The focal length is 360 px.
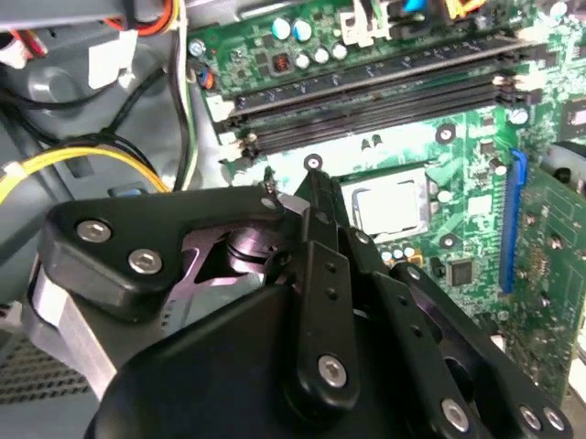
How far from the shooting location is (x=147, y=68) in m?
0.193

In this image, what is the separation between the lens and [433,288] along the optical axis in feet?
0.381

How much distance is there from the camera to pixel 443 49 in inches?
6.62

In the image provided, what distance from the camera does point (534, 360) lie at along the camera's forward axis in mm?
232

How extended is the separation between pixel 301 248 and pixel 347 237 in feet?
0.093

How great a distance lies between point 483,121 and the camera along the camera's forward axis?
0.196 meters

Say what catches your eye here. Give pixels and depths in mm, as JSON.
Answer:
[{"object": "pale square", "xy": [391, 208], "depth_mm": 220}]

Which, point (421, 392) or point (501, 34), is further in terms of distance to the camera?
point (501, 34)

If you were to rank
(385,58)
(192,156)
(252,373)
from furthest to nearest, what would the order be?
(192,156), (385,58), (252,373)

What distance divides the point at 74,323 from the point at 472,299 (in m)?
0.265

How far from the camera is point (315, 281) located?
3.35 inches

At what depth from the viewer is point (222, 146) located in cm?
18.7

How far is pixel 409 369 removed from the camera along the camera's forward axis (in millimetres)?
73

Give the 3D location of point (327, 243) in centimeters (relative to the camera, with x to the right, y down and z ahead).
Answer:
(1.0, 0.8, 10.9)

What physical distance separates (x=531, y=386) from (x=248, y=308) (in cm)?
7.4

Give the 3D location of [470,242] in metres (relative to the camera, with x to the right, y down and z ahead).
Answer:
(0.118, 0.017, 0.239)

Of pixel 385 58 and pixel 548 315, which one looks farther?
pixel 548 315
